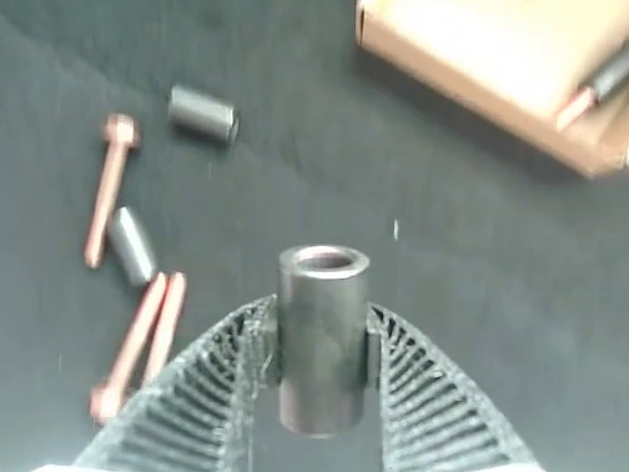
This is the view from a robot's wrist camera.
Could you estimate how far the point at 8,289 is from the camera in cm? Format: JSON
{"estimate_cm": 31.1}
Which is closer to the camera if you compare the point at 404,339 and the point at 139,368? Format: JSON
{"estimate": "point at 404,339"}
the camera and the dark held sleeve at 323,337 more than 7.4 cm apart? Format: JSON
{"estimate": true}
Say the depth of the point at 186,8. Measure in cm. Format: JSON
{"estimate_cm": 31.2}
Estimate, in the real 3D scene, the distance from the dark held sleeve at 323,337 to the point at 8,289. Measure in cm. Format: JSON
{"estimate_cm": 25.4}
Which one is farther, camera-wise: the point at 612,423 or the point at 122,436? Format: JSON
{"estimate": "point at 612,423"}
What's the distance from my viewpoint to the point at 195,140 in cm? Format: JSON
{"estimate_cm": 31.0}
